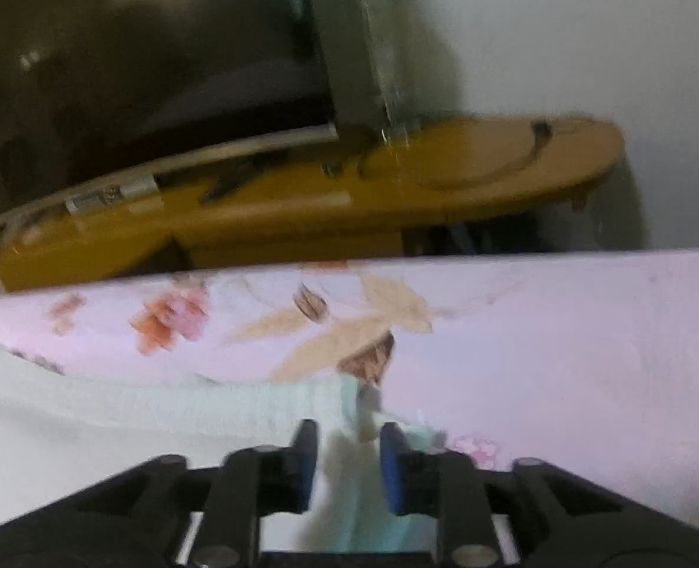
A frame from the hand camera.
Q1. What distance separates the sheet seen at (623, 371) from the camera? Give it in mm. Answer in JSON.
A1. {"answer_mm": 175}

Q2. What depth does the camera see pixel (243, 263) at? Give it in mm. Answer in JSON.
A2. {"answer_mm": 627}

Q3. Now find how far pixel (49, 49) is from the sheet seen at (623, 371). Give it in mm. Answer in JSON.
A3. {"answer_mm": 991}

